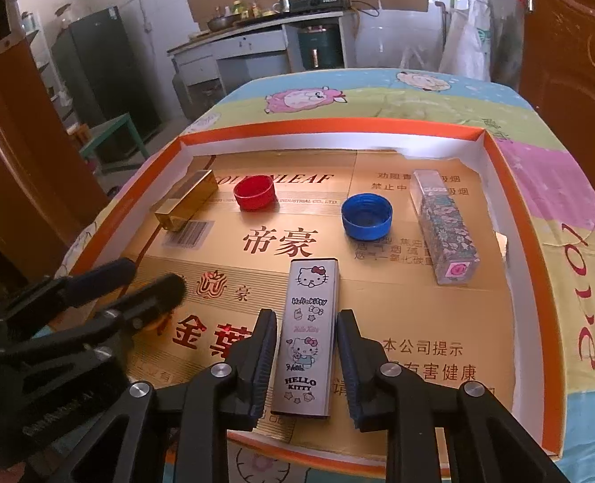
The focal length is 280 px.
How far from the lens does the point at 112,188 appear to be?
152.4 centimetres

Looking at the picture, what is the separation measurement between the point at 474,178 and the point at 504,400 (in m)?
0.159

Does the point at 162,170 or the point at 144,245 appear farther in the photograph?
the point at 162,170

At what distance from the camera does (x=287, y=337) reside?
12.0 cm

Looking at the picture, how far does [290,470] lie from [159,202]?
0.245 meters

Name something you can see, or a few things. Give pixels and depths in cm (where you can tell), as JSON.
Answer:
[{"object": "shallow cardboard tray", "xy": [499, 155], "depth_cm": 15.0}, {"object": "table", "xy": [582, 217]}]

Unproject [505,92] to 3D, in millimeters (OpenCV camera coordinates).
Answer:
(354, -261, 321)

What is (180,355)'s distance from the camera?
136 millimetres

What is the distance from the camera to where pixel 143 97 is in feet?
7.009

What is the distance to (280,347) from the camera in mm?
118

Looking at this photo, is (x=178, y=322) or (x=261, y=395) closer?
(x=261, y=395)

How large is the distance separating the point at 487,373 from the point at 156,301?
163mm

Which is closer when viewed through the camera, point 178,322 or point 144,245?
point 178,322

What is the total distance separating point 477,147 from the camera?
18.1 cm

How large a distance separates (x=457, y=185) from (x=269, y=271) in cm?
14.7

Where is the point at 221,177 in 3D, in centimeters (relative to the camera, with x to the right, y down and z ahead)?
(-7.1, -6.0, 24.6)

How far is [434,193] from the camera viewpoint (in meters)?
0.149

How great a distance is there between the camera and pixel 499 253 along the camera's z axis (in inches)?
5.20
